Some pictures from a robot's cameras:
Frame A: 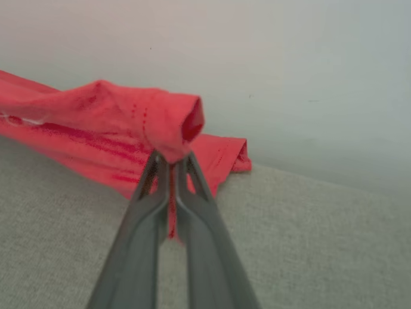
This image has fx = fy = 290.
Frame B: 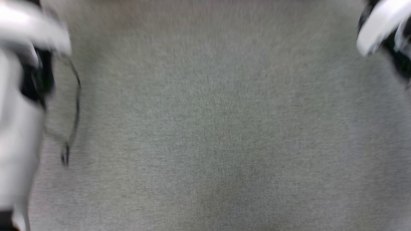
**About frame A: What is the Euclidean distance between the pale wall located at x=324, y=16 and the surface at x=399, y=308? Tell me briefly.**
My estimate is 250 mm.

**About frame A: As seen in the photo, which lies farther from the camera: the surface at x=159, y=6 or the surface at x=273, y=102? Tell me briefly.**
The surface at x=273, y=102, I'd say.

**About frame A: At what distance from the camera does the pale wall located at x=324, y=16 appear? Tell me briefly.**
About 292 mm from the camera.

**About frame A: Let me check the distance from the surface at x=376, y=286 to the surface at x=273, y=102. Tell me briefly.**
Somewhere around 226 mm.

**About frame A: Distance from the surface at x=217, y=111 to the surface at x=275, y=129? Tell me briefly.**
~82 mm

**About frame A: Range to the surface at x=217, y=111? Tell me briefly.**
About 403 mm from the camera.

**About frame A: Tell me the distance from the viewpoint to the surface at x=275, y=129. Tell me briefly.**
Around 409 mm.

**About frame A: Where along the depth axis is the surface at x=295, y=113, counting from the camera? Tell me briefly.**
Depth: 385 mm.

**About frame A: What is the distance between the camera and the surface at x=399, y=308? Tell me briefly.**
It's roughly 209 mm from the lens.

